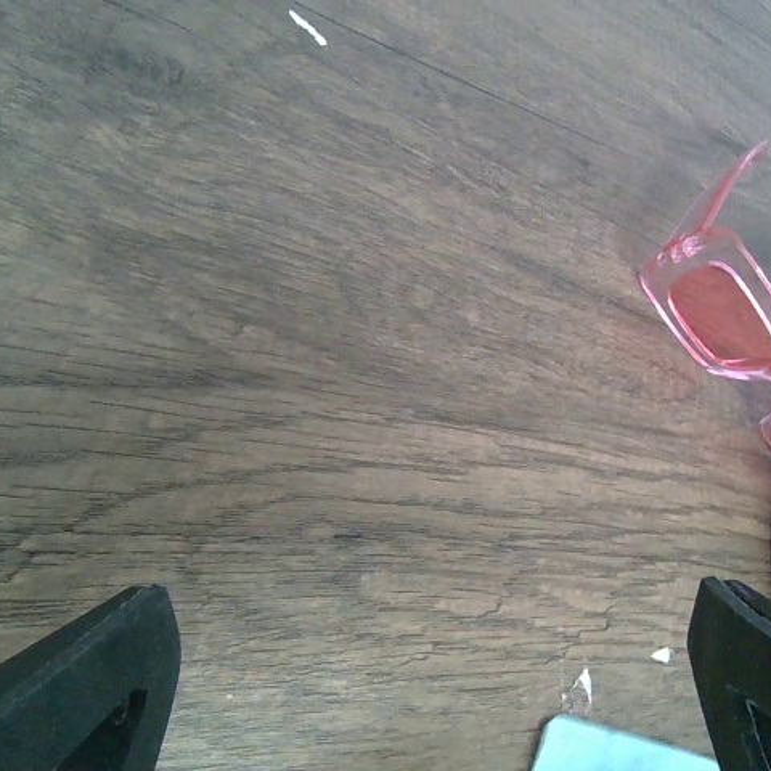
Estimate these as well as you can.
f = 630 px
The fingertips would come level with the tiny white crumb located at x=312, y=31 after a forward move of 171 millimeters.
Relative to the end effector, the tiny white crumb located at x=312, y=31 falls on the left.
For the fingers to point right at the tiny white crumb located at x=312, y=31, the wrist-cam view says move up.
